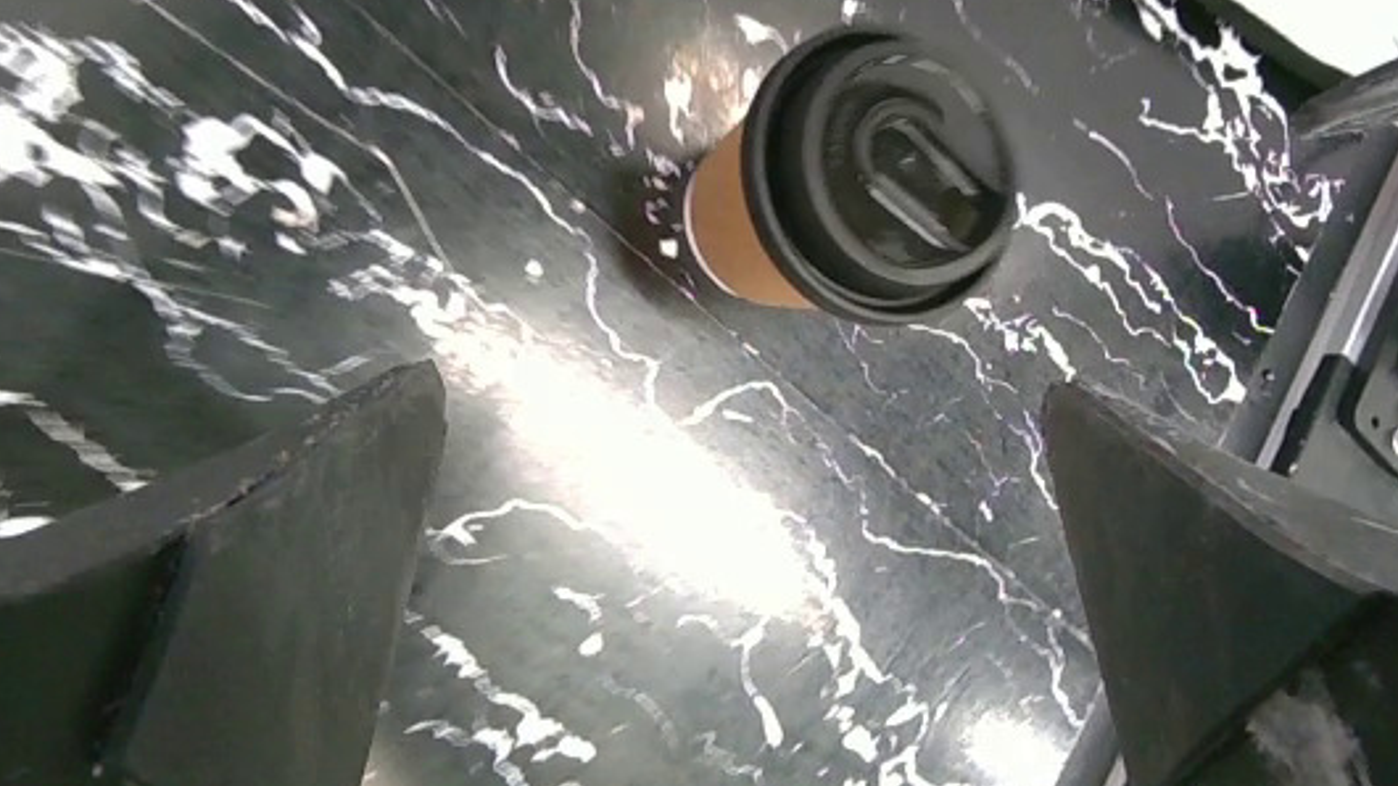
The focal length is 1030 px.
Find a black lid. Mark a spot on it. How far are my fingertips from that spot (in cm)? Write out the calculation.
Where the fingertips would meet: pixel (750, 399), depth ≈ 14.9 cm
Black lid: pixel (879, 156), depth ≈ 28.6 cm
Forward = object depth - fingertip depth = 28.6 - 14.9 = 13.7 cm
Right of the fingertips ≈ 3.4 cm
Down from the fingertips ≈ -4.9 cm
Straight-line distance = √(forward² + right² + down²) = √(13.7² + 3.4² + (-4.9)²) = 14.9 cm
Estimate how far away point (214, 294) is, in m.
0.30
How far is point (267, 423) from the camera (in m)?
0.31
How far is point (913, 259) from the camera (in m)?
0.29
